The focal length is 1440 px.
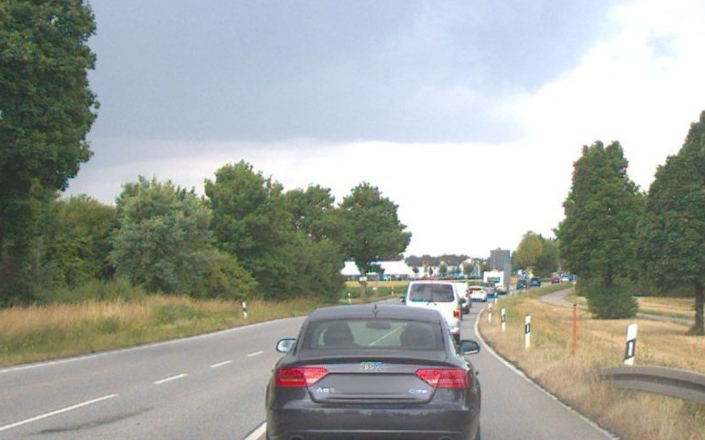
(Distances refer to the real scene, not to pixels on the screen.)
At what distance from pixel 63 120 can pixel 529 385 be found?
16.2 m

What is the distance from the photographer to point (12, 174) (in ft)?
121

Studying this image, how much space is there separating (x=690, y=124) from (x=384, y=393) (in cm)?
5990

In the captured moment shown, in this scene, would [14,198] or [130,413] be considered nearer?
[130,413]

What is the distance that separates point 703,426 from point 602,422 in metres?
3.09

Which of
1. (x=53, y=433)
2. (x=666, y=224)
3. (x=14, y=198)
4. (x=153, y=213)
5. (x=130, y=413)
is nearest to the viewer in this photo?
(x=53, y=433)

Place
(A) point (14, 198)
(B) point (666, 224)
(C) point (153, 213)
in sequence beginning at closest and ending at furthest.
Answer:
(A) point (14, 198) → (B) point (666, 224) → (C) point (153, 213)

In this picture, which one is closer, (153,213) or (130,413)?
(130,413)

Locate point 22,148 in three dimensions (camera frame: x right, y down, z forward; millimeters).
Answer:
(-7937, -1619, 35648)

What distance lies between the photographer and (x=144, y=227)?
74.5 meters

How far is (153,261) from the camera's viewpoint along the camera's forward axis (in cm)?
7666

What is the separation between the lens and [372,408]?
36.2ft

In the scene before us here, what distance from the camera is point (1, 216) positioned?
42.1 m

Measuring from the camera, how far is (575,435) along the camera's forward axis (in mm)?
15461

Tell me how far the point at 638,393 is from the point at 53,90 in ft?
72.9

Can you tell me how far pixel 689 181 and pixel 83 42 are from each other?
124 feet

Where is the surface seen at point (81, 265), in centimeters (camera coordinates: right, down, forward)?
(-1302, 210, 7080)

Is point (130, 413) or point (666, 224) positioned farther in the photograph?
point (666, 224)

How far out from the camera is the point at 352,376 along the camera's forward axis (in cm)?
1116

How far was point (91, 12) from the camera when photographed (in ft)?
125

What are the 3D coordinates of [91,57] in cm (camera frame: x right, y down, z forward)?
(-676, -401, 3846)

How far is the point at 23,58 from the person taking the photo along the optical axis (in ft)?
115

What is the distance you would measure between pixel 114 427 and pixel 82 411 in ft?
8.10
